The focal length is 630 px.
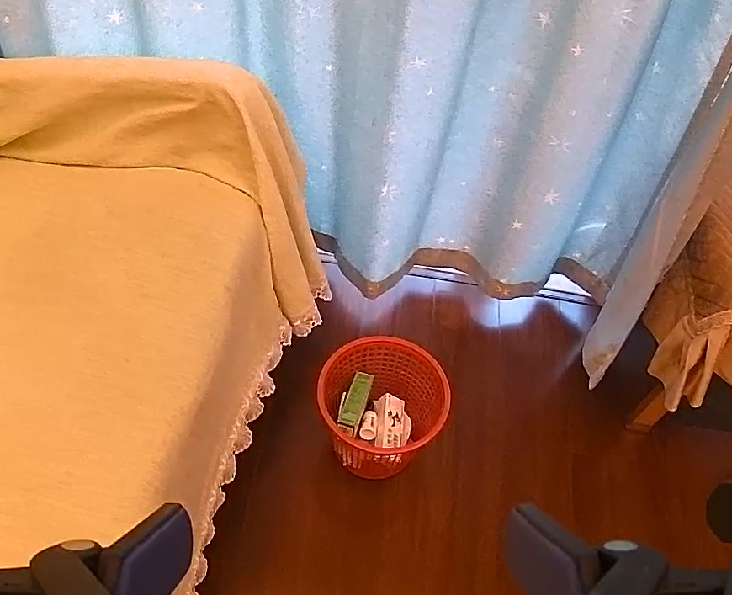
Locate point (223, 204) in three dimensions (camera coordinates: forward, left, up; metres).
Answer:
(0.905, 0.207, 0.139)

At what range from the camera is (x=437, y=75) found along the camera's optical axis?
3.021 ft

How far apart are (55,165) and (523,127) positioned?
0.797 meters

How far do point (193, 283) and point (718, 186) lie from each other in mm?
793

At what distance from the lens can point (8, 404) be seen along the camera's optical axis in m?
0.636

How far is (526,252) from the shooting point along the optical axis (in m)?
1.257

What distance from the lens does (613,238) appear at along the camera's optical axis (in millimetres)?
1260

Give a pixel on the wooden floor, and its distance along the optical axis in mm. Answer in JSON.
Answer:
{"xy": [451, 549], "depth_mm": 1021}

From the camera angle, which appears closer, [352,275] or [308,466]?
[308,466]

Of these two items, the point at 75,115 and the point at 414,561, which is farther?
the point at 414,561

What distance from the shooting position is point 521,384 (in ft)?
4.159

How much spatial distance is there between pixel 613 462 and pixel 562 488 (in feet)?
0.447

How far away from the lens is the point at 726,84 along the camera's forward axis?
0.824 metres

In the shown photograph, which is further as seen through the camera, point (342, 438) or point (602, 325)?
point (602, 325)

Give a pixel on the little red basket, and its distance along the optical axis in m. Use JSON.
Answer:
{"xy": [332, 369], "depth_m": 1.025}

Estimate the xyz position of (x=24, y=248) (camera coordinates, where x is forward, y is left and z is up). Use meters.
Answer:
(0.799, 0.478, 0.080)

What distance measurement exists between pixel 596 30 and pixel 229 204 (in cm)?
62.7

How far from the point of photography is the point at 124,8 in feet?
2.922

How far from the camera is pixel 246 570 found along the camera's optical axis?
0.954m

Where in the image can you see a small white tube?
(368,429)

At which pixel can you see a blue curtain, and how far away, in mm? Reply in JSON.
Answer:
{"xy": [410, 78], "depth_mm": 918}
